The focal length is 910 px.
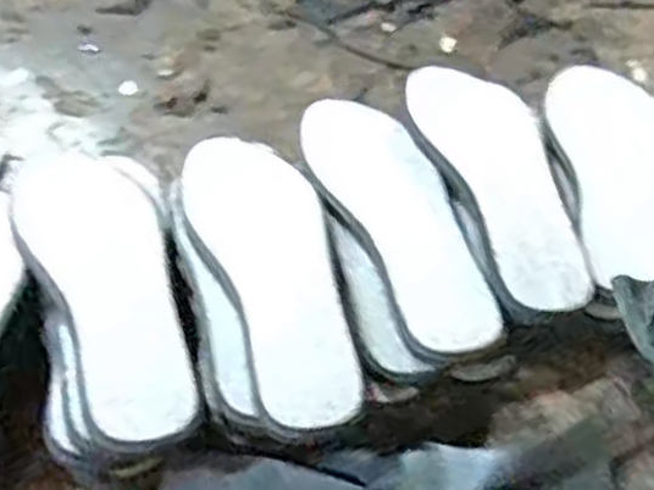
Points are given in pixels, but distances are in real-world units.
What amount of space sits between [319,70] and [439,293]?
381 mm

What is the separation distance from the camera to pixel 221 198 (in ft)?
2.178

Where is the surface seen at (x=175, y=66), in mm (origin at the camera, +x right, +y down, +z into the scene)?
(-155, -182, 929)

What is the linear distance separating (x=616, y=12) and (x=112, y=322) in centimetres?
67.9

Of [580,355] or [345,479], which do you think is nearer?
[345,479]

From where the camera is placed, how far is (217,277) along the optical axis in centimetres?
63.6

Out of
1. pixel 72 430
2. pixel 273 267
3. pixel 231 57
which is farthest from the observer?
pixel 231 57

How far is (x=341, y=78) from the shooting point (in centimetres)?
92.0

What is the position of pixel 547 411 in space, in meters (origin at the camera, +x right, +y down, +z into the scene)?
(0.163, 0.124, 0.671)

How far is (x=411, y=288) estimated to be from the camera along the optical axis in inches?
24.80

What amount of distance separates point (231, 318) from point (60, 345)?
0.113m

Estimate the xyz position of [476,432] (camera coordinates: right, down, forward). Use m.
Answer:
(0.110, 0.138, 0.669)

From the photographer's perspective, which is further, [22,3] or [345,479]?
[22,3]

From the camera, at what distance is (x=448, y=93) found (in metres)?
0.741

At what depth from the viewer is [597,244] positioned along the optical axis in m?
0.664

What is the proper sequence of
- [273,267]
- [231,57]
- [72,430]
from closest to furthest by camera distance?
[72,430] → [273,267] → [231,57]

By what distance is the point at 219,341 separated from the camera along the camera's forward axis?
0.613 m

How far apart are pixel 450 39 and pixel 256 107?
228mm

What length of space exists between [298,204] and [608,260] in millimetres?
228

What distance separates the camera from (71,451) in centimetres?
57.8

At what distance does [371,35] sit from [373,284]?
413mm

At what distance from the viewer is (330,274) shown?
25.07 inches
